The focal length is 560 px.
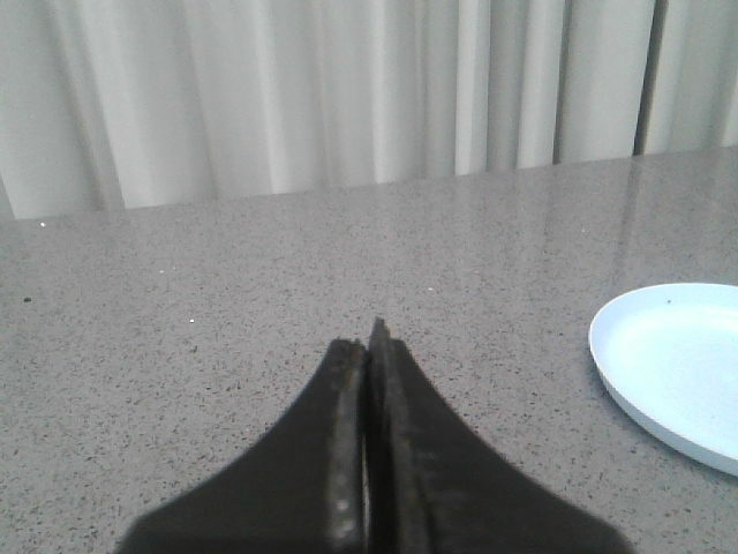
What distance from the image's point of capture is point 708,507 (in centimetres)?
27.9

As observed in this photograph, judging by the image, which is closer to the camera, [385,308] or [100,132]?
[385,308]

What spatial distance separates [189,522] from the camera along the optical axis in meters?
0.059

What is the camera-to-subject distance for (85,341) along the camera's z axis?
44.1 cm

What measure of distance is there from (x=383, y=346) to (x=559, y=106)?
707 millimetres

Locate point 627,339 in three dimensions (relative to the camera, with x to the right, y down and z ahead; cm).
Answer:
(17.8, 6.1, 39.4)

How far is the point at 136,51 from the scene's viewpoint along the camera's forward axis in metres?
0.622

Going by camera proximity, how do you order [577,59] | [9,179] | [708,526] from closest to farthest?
[708,526], [9,179], [577,59]

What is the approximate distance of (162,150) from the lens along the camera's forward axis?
67.2cm

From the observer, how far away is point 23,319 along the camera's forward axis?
0.474 metres

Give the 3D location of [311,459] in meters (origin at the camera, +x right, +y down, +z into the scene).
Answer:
(-0.007, 0.027, 0.073)

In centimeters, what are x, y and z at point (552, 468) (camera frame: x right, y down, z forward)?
(9.8, 11.6, 30.6)

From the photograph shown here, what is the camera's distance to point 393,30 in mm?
654

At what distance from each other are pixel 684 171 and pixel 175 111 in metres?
0.619

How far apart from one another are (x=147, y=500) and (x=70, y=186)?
1.639ft

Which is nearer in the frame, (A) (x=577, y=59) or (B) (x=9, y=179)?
(B) (x=9, y=179)

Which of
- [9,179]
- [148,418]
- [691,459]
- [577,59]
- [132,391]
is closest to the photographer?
[691,459]

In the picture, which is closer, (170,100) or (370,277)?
(370,277)

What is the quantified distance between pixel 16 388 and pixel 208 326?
13.3 centimetres

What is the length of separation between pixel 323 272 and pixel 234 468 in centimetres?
44.9

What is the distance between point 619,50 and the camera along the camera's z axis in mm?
709

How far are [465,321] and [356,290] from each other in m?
0.102

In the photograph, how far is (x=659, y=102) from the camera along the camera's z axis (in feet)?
2.456
